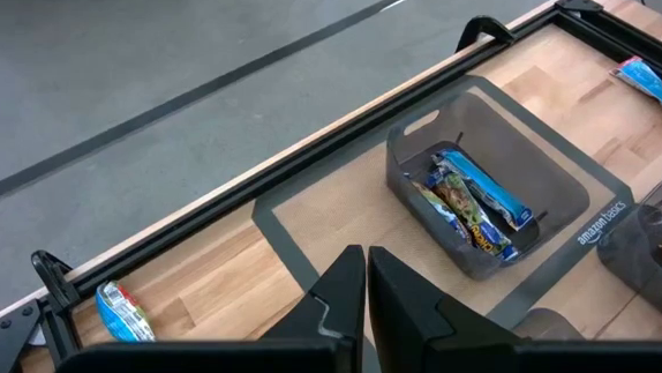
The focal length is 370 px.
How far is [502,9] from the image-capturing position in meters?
2.109

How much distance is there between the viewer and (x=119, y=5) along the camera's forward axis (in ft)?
6.995

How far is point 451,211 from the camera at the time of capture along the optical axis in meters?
0.431

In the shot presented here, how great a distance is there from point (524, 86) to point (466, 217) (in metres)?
0.286

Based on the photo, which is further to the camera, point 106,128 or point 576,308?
point 106,128

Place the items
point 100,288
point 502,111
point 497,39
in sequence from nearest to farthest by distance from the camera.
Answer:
point 100,288 < point 502,111 < point 497,39

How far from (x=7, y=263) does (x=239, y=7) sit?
65.15 inches

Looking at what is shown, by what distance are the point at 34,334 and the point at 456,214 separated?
1.514 feet

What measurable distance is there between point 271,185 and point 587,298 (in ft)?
1.272

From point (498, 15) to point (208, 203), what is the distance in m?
2.173

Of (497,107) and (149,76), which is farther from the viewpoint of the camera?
(149,76)

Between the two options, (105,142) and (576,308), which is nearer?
(576,308)

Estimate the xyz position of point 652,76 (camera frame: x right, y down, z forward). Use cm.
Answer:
(48.6, -16.6, 56.3)

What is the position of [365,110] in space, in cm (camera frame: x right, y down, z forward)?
(4.8, -10.8, 53.4)

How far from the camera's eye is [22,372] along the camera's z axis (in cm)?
35.7

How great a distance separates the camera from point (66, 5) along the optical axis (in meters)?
2.123

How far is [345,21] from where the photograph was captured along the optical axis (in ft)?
6.760

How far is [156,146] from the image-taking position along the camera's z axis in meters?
1.586

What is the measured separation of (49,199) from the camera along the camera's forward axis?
1445 mm

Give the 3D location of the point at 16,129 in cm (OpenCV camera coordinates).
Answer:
(-138.2, -24.8, 163.6)

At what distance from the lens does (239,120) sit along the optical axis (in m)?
1.662

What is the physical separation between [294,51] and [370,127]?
5.064 ft

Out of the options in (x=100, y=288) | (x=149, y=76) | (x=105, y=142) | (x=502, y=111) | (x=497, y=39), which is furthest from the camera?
(x=149, y=76)
